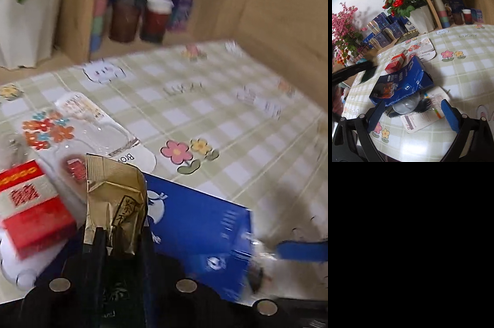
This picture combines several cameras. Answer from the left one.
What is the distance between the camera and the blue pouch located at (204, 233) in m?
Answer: 0.216 metres
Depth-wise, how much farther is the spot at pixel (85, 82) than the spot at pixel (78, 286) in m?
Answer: 0.319 metres
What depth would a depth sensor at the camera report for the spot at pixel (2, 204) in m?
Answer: 0.196 metres
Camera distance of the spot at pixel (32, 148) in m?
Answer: 0.277 metres
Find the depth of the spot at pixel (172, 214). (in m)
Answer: 0.226 metres
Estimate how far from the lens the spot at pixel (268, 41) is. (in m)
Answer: 0.704 metres
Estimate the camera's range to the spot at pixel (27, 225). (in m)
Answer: 0.186 metres
